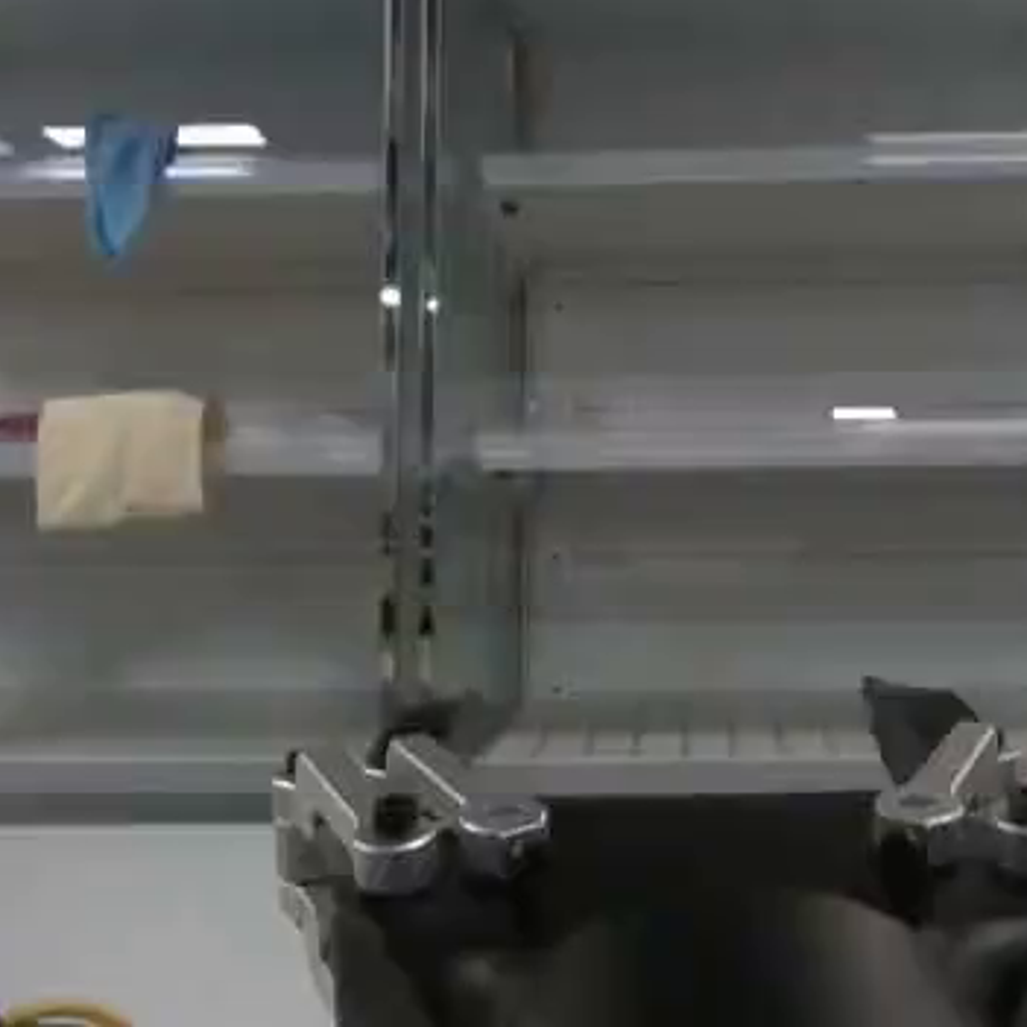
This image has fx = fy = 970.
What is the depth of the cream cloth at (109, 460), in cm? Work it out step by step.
True span ≈ 19.1 cm
Edge pixels: (36, 460), (200, 460)
Apparent span = 200 - 36 = 164 px
Distance = focal length × true span / apparent span = 970 × 19.1 / 164 = 113.0 cm
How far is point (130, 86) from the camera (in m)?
1.582
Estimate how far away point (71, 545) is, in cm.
148.0
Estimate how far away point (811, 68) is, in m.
1.538
